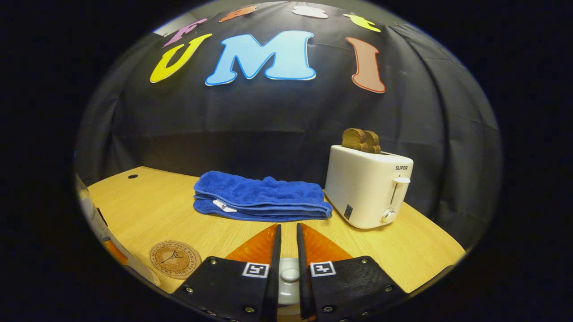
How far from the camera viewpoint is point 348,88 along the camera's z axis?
0.382 metres

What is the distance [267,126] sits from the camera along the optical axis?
409 mm

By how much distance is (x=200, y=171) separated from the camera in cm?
45.1

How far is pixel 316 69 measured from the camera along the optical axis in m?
0.360

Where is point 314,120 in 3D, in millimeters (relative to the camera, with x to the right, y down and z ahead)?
(84, -151, 409)

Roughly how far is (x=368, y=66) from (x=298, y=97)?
0.337 meters

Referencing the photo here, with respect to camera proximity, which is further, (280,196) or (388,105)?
(388,105)

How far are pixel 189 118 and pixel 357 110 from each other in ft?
1.869

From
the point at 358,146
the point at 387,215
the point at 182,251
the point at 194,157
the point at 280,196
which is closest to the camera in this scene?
the point at 182,251

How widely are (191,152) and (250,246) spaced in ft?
1.541

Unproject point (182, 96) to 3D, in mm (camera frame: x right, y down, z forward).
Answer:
(-381, -284, 363)

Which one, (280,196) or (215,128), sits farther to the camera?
(215,128)

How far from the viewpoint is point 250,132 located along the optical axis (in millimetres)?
412

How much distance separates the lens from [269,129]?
0.412 meters

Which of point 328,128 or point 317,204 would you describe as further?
point 328,128

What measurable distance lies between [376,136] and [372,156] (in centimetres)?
10.8

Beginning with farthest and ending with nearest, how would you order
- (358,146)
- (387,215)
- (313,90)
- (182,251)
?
(313,90), (358,146), (387,215), (182,251)

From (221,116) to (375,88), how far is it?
54.5 centimetres

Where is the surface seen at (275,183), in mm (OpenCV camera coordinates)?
(-32, 60, 410)

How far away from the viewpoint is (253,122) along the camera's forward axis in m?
0.403

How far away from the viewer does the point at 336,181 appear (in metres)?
0.336

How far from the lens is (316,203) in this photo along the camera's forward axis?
0.966 ft

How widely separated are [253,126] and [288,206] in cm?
27.8
